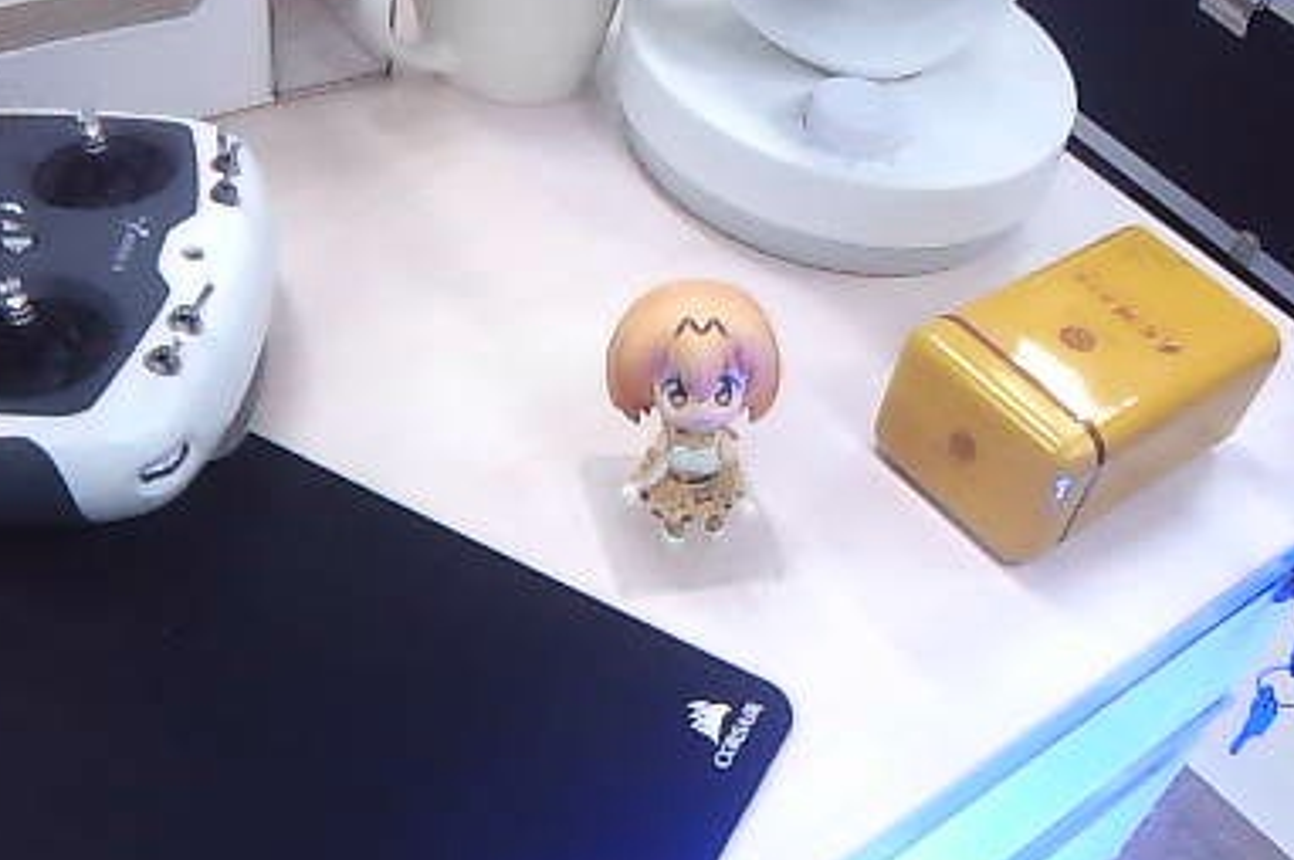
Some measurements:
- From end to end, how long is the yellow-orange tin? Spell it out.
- Fifteen centimetres
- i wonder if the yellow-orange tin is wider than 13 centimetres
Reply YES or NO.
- NO
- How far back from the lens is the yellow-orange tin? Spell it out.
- Fifty-four centimetres
